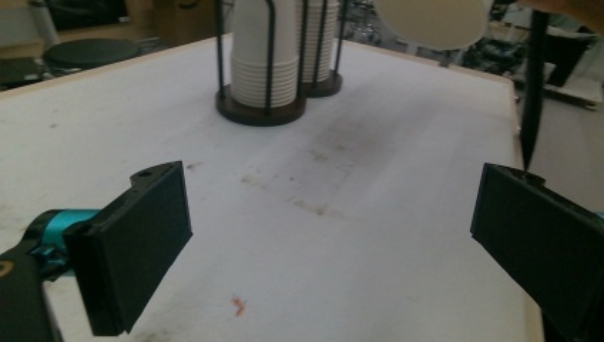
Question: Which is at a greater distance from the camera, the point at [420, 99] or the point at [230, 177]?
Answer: point at [420, 99]

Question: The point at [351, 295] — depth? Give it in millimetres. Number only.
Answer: 183

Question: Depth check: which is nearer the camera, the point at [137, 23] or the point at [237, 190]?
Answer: point at [237, 190]

